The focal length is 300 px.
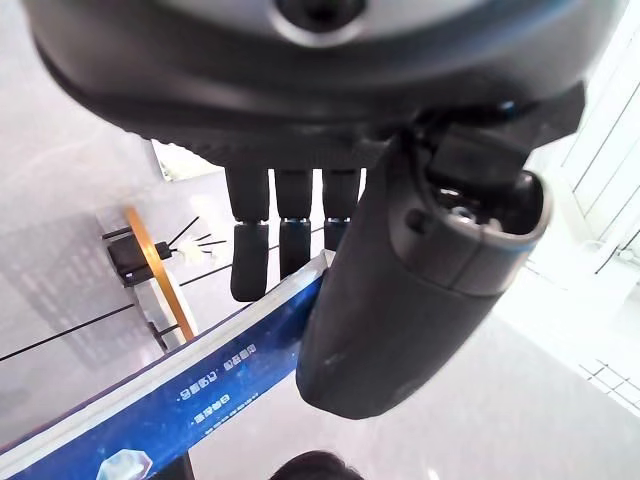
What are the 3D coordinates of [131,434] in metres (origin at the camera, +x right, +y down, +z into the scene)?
(-0.063, 0.061, 0.098)

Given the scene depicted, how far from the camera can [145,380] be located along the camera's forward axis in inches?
4.05

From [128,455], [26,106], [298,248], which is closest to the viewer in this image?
[128,455]

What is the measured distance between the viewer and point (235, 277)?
0.441 ft

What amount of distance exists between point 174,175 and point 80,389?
45.8 centimetres

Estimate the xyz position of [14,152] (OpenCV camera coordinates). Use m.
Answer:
(-0.334, -0.105, 0.319)

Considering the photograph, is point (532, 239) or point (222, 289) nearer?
point (532, 239)

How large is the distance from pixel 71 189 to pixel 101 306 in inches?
8.27

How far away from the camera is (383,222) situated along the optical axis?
0.191 ft

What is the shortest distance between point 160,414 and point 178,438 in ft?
0.04

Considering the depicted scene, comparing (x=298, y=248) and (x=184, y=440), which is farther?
(x=298, y=248)

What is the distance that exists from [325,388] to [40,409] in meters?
0.72

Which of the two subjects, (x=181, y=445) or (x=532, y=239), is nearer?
(x=532, y=239)

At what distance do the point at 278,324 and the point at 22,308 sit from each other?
50.5cm

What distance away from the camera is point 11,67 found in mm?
281

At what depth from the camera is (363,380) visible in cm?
7.6

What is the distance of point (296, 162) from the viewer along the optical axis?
0.10 metres

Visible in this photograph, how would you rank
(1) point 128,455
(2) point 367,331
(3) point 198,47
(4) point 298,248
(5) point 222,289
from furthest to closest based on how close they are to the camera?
(5) point 222,289 > (4) point 298,248 > (1) point 128,455 > (2) point 367,331 > (3) point 198,47

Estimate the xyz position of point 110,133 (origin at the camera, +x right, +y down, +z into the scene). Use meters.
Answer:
(-0.258, -0.141, 0.364)

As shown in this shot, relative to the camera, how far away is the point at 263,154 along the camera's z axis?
3.61 inches

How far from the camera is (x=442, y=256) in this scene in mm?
54

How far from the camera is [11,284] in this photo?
38.9cm
